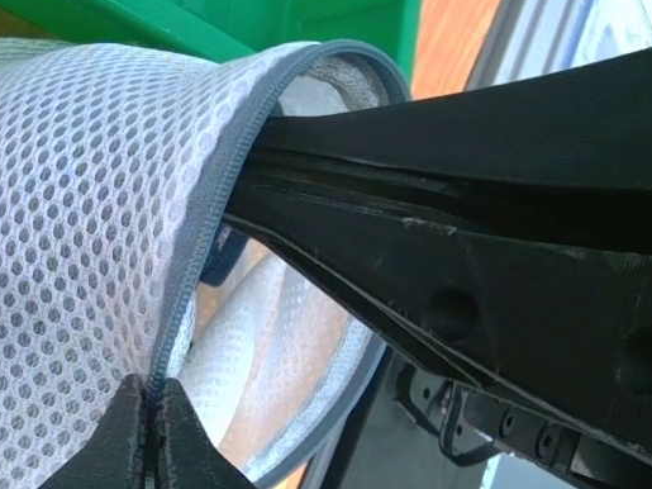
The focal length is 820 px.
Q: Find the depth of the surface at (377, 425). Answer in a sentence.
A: The camera is 0.417 meters from the surface at (377, 425).
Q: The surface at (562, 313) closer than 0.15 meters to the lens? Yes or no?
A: yes
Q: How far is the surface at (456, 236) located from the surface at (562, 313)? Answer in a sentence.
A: It comes to 0.023 meters.
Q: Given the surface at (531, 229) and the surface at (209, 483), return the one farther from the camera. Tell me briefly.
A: The surface at (531, 229), by depth.
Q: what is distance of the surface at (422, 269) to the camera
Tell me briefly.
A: Estimated at 0.133 meters.
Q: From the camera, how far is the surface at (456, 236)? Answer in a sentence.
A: I'd estimate 0.131 meters.
